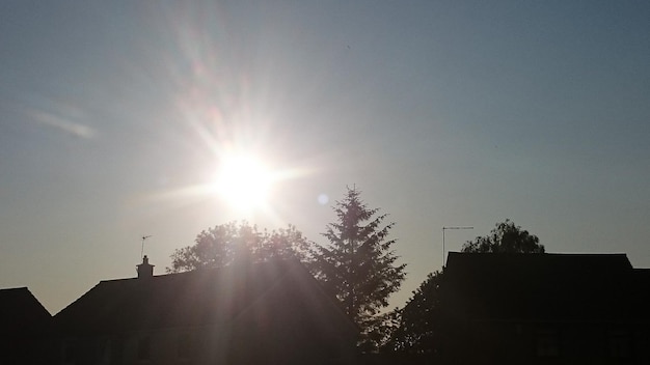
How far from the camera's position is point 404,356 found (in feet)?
158

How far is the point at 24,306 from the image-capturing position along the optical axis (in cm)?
6100

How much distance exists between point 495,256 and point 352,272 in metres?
17.6

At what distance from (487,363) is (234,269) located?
15.2 m

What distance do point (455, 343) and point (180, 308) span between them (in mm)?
15642

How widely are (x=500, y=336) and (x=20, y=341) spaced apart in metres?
31.1

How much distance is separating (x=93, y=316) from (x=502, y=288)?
24568 mm

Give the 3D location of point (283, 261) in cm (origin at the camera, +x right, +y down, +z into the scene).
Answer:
(-234, 454, 4747)

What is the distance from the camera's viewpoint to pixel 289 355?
145ft

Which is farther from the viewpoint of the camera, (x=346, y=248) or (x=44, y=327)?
(x=346, y=248)

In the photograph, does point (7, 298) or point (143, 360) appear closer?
point (143, 360)

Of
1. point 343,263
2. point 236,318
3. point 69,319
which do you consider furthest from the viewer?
point 343,263

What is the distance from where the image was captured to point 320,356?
1796 inches

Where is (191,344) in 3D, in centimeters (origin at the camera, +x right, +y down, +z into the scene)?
(-694, 845, 4322)

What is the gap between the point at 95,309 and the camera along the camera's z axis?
51.9 m

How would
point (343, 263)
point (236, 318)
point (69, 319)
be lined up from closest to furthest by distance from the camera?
point (236, 318) < point (69, 319) < point (343, 263)

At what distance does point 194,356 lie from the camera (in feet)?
140

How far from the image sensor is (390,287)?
67.1 m

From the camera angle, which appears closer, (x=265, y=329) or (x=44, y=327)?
(x=265, y=329)

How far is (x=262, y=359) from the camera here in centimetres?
4300

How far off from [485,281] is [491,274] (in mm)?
974

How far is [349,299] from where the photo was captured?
66.5 m

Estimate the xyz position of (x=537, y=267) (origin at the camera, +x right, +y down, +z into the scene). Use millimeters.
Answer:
(12838, 5116, 50250)
